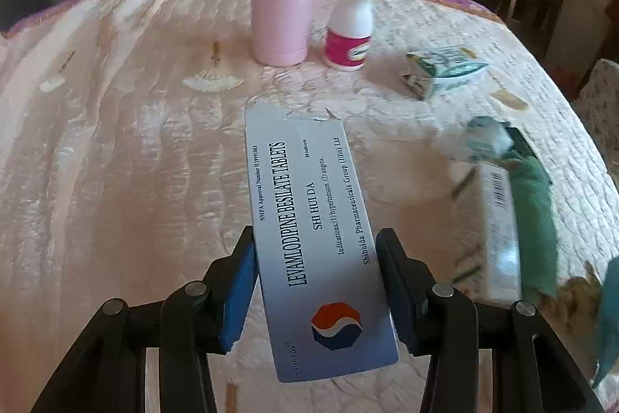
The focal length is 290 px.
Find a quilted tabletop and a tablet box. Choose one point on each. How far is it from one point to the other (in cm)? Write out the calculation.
Quilted tabletop: pixel (111, 150), depth ≈ 22.0 cm
Tablet box: pixel (318, 235), depth ≈ 10.7 cm
Difference across the image ≈ 19.7 cm
Depth difference = 22.0 - 10.7 = 11.3 cm
Straight-line distance = sqrt(difference across the image^2 + depth difference^2) = sqrt(19.7^2 + 11.3^2) = 22.7 cm
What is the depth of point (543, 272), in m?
0.153
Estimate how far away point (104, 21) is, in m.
0.364
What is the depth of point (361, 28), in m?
0.274
